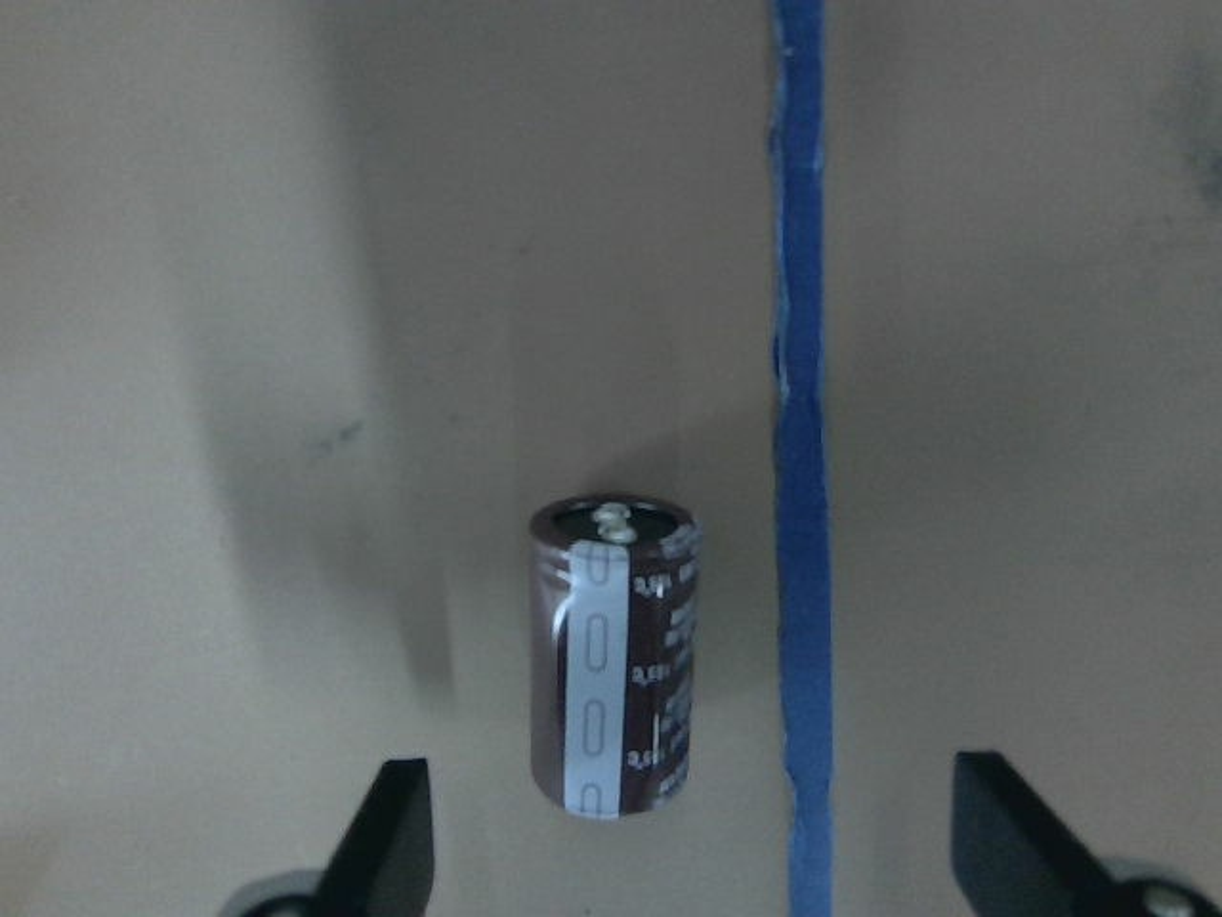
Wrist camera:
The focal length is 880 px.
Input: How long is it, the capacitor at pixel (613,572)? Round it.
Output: 2in.
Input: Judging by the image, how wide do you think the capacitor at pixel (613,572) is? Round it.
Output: 1in.
